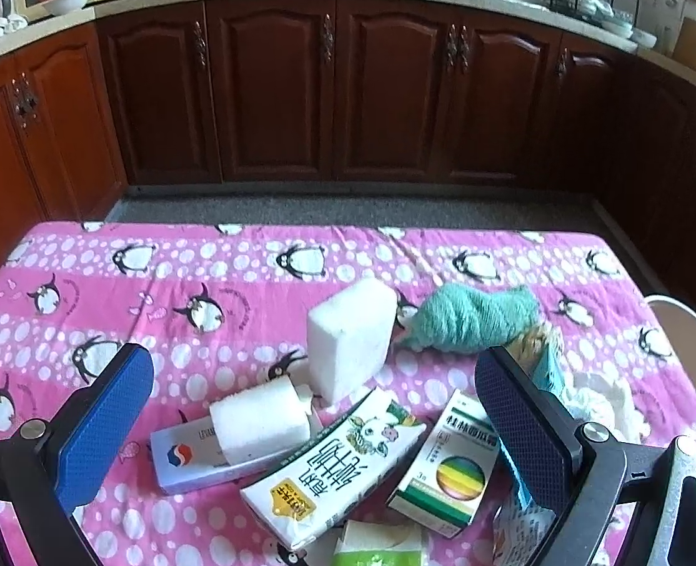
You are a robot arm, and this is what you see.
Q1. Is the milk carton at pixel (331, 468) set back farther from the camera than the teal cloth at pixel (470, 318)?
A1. No

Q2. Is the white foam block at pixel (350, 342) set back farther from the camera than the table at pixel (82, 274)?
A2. No

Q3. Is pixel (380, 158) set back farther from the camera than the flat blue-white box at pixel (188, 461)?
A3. Yes

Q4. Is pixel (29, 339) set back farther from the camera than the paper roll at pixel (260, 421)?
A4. Yes

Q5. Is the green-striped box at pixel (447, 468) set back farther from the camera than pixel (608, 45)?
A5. No

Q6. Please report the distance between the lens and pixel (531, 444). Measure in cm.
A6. Approx. 8.1 cm

